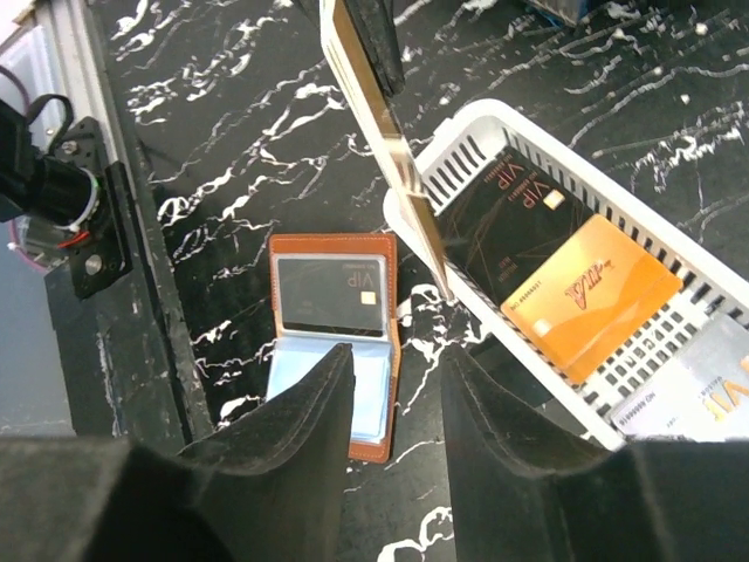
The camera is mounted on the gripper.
fingertips to the whitish VIP card located at 727,391 under 10 centimetres? (Y/N)
N

How much do the fingers need to go left or right to get in line with the orange-gold card located at 603,286? (in centimetres)
Centering the tool tip on the orange-gold card located at 603,286 calls for a sideways translation of 12.4 centimetres right.

Suppose you drive the end effector forward by 20 centimetres. Would you still come up short of the orange-gold card located at 603,286? (Y/N)
N

